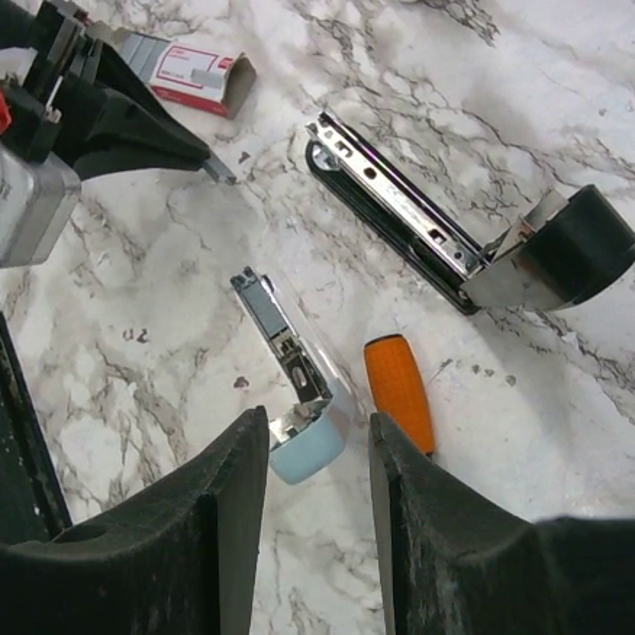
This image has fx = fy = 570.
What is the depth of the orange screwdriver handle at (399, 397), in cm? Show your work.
Real size ≈ 2.6 cm
Endpoints: (376, 404), (425, 391)
Apparent size = sqrt((425 - 376)^2 + (404 - 391)^2) = 51 px
Distance from the camera = focal length * real size / apparent size = 570 * 2.6 / 51 = 29.1 cm
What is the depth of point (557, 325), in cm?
29.9
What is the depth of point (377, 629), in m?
0.292
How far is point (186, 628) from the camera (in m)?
0.073
